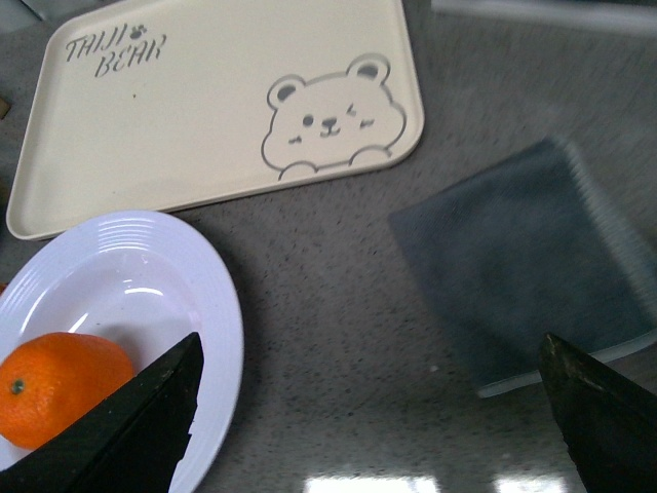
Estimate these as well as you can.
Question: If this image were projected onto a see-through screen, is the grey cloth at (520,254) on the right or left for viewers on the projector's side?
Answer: Right

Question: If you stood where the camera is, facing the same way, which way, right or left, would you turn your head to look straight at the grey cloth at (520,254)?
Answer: Right

